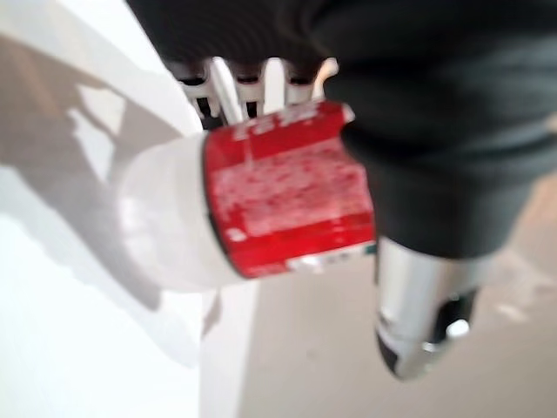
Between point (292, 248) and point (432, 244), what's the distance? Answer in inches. 2.0 inches
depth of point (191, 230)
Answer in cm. 10.6 centimetres
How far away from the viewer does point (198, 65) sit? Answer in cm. 10.7 centimetres
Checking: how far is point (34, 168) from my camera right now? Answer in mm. 97 millimetres
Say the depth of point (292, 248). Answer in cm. 10.4 centimetres
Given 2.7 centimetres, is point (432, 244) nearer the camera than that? No
